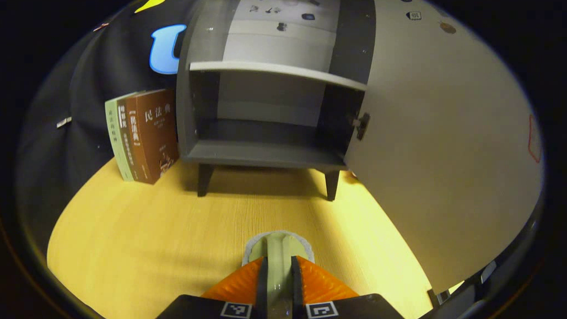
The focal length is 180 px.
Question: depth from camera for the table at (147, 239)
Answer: 23.0cm

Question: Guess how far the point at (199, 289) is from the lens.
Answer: 17.6cm

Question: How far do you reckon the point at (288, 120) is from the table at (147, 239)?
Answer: 55.0cm

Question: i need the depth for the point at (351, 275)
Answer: 23.6cm

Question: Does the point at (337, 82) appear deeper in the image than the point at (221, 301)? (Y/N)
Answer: Y

